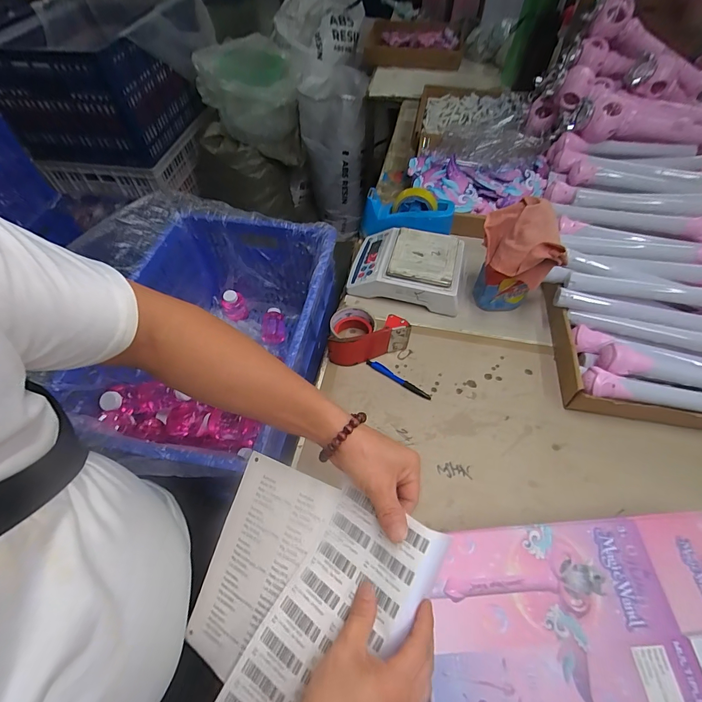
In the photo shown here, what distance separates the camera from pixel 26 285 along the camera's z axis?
0.226 m

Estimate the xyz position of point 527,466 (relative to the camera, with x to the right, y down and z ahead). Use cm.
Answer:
(27.0, 17.7, 55.2)

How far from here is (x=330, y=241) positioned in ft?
2.323

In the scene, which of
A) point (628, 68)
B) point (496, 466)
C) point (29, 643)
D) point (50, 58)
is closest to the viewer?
point (29, 643)

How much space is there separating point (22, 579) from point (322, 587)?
0.762ft

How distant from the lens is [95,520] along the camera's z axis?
0.269 metres

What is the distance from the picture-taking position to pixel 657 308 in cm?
63.7

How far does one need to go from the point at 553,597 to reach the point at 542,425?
0.861 ft

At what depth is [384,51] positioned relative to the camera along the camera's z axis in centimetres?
160.0

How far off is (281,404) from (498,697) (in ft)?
1.185

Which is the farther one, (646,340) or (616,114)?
(616,114)

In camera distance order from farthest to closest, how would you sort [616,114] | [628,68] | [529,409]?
1. [628,68]
2. [616,114]
3. [529,409]

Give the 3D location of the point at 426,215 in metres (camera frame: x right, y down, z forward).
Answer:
(0.162, -0.290, 0.774)

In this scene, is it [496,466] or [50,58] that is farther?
[50,58]

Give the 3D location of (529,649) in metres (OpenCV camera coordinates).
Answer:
(0.186, 0.311, 0.376)

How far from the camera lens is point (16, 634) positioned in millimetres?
201

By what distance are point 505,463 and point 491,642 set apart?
24.0cm

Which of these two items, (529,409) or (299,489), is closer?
(299,489)

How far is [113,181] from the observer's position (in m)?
1.803

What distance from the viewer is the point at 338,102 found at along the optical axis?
1560mm

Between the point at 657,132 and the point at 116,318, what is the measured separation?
1.231 meters

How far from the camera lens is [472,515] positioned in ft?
1.694
